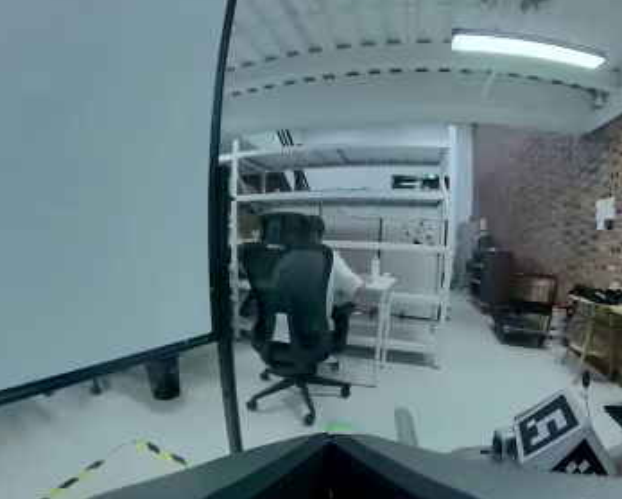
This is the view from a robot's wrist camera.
Input: Depth difference? point (522, 133) vs. point (296, 78). Reply in plain English.
Output: Depth difference is 3.7 ft.
Input: Who's farther from the camera here, point (522, 90) or point (427, 275)? Reply in plain English.
Output: Point (427, 275) is deeper.
Input: Need depth of point (174, 180) from the camera. Reply in plain English.
Output: It's about 1.4 ft away.
